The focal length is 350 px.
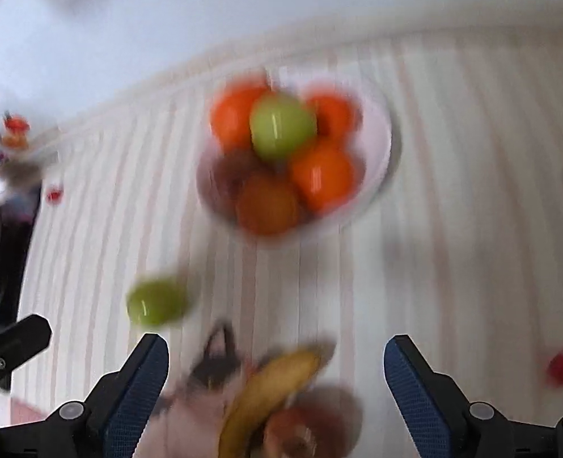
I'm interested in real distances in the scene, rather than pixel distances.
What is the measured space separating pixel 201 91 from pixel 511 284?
46.2 centimetres

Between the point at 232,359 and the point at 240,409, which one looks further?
the point at 232,359

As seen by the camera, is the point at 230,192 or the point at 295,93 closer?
the point at 230,192

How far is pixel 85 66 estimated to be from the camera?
422mm

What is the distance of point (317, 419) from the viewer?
0.768ft

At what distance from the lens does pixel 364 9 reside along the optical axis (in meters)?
0.364

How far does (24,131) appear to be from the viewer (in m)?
0.532

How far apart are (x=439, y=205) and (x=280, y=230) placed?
5.96 inches

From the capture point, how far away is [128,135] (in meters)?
0.515

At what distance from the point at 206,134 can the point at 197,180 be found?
0.105 m

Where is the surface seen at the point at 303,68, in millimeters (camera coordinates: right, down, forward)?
(30, -212, 429)

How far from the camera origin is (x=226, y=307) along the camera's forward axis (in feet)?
1.127

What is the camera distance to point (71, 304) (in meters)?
0.433

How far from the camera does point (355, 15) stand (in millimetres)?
372

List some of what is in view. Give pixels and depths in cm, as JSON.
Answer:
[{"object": "loose green apple", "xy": [157, 303], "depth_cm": 32.1}, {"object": "reddish apple", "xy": [303, 440], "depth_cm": 22.5}, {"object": "banana", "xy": [260, 418], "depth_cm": 26.8}, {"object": "white bowl", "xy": [376, 134], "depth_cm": 33.3}]

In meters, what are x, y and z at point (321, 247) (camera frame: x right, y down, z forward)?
(0.038, 0.017, 0.332)

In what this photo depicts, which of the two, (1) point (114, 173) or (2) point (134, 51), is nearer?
(2) point (134, 51)

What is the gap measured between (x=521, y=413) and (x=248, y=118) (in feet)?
1.207
